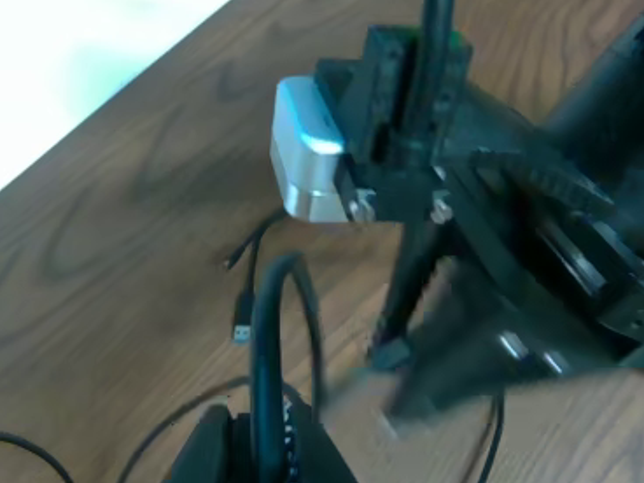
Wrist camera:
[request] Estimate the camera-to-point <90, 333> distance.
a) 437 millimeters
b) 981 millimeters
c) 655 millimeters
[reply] a
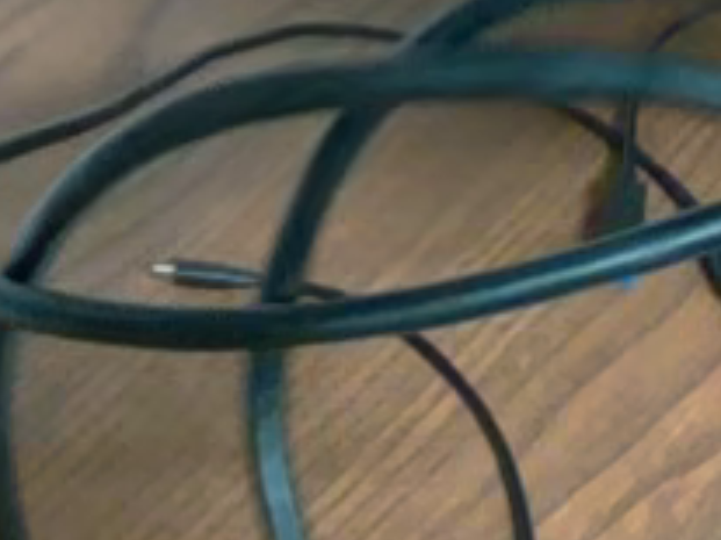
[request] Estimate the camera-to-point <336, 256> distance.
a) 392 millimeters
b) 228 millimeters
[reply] a
